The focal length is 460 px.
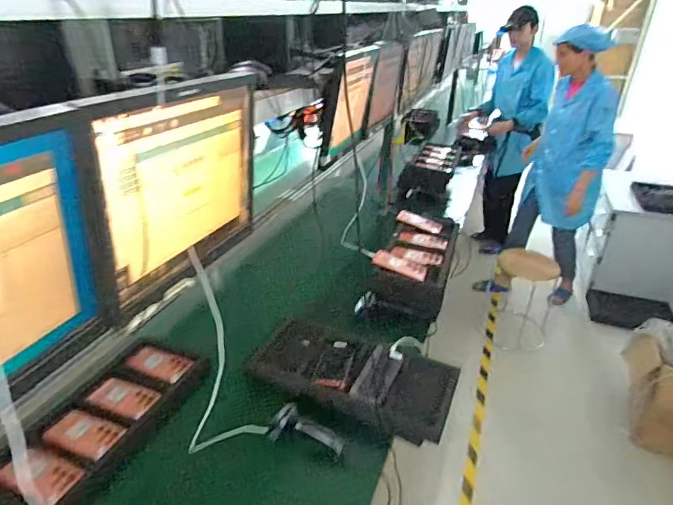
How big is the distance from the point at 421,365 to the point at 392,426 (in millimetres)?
168

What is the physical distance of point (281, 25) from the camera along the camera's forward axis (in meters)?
1.15

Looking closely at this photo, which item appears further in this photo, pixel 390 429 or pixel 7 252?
pixel 390 429

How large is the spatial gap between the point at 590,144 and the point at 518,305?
2.917 ft

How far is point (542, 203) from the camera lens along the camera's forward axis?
8.122ft

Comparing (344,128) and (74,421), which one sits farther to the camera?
(344,128)

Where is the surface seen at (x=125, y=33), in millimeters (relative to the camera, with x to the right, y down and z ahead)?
(-328, -341, 710)

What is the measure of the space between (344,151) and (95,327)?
3.226 ft

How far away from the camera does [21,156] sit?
1.456ft

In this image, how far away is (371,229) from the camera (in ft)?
6.35

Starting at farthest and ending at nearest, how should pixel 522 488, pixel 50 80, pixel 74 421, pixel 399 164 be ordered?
pixel 399 164
pixel 522 488
pixel 74 421
pixel 50 80

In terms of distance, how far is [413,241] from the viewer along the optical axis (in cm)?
158.8

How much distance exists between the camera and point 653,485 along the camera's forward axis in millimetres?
1662

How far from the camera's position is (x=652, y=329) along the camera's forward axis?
1.77 m

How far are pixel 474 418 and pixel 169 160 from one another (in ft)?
5.65

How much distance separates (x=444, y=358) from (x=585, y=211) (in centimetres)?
113.8

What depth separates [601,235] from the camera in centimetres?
258.3

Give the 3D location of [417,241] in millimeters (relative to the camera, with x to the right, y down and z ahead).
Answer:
(284, -38, 1588)

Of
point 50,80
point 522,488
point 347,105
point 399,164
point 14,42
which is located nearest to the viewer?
point 14,42

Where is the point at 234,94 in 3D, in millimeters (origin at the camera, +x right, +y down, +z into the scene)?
(-169, -263, 758)

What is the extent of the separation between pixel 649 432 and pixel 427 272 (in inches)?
40.77

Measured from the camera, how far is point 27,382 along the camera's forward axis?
547 mm

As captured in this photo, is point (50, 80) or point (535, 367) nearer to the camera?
point (50, 80)
